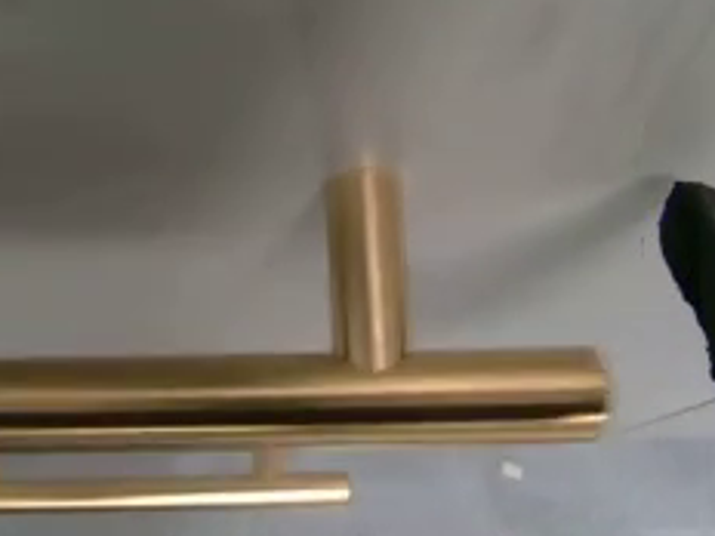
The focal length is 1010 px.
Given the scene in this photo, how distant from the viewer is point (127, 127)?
0.382 feet

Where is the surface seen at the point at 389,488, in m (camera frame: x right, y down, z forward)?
(0.014, 0.112, 0.524)

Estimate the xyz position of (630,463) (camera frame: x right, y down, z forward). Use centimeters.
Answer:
(13.8, 10.0, 54.6)

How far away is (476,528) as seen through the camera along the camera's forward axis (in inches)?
20.71

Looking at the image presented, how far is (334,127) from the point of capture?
0.398 feet

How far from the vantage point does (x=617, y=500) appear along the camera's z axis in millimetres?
542

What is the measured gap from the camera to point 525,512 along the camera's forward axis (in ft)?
1.75

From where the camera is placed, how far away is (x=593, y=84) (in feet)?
0.39

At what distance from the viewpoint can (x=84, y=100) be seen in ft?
0.36

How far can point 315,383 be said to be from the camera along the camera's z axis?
0.12 meters

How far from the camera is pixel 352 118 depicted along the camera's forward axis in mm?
120
